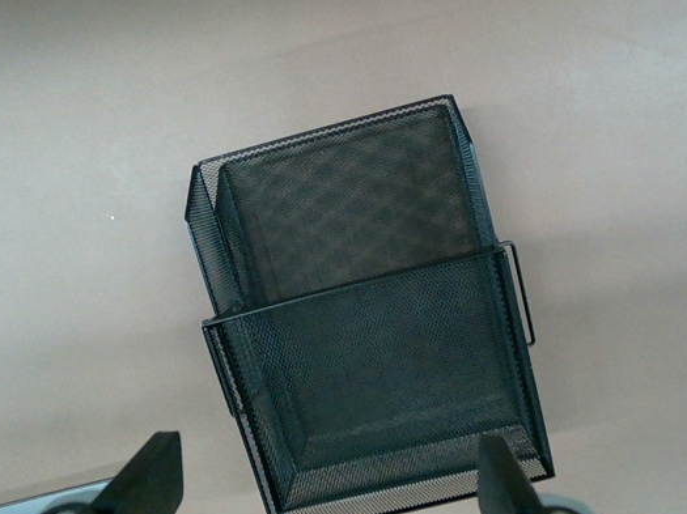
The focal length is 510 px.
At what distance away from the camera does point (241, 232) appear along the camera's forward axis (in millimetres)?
549

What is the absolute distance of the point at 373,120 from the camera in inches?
20.33

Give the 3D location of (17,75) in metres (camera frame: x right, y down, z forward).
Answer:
(-0.344, -0.192, 0.550)

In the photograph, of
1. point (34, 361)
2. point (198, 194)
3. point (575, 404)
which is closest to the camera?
point (198, 194)

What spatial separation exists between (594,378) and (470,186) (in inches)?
10.71

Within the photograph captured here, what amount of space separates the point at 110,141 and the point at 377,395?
1.313ft

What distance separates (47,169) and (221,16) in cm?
25.0

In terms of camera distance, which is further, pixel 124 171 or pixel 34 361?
pixel 34 361

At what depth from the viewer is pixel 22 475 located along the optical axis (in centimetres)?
62.1

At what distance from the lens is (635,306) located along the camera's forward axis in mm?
529

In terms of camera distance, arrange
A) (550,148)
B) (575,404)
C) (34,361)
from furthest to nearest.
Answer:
(34,361) > (575,404) > (550,148)

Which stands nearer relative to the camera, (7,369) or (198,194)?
(198,194)

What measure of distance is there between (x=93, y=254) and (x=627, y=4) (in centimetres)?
61.6

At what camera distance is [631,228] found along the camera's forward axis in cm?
51.7

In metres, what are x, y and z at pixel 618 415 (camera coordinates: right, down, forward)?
(0.308, 0.178, 0.548)

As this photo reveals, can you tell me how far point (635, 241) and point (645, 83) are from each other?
0.529 feet

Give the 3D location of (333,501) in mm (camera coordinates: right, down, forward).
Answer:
(-9, 219, 449)

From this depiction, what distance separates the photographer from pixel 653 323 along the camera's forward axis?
53.0cm

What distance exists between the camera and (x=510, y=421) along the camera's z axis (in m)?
0.51

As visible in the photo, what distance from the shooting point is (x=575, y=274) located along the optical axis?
52.9 centimetres

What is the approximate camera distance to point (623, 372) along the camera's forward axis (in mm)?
540

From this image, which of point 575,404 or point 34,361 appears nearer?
point 575,404

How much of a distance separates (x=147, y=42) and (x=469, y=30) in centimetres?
33.0
